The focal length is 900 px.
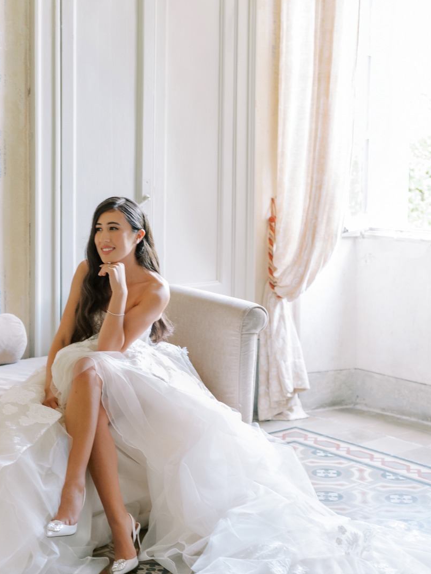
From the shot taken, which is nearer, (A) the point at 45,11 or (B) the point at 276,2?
(A) the point at 45,11

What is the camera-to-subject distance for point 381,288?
482 cm

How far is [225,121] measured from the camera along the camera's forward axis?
14.3 ft

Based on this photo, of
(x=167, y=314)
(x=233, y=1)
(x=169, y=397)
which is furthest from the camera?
(x=233, y=1)

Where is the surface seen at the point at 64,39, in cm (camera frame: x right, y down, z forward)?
(-65, -107, 384)

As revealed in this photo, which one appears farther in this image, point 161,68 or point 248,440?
point 161,68

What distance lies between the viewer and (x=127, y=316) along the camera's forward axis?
3.06 metres

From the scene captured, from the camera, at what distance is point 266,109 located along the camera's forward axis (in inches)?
177

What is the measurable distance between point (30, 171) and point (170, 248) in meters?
0.80

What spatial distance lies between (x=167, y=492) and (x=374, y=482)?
1.13 m

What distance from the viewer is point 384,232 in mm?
4818

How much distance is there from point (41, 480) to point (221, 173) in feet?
6.84

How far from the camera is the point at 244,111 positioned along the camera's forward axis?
4404mm

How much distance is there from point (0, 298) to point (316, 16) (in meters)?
2.05

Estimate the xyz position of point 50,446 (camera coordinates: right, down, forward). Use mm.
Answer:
(-503, 487, 2772)

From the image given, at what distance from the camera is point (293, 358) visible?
456 cm

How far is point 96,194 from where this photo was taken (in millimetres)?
4006

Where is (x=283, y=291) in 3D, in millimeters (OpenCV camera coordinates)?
(338, 23, 4503)

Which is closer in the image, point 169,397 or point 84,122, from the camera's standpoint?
point 169,397

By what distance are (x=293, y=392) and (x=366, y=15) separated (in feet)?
6.21

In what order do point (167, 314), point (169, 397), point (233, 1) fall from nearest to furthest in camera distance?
point (169, 397), point (167, 314), point (233, 1)

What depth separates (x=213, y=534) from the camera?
2.69 m

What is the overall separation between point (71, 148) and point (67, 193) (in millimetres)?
201
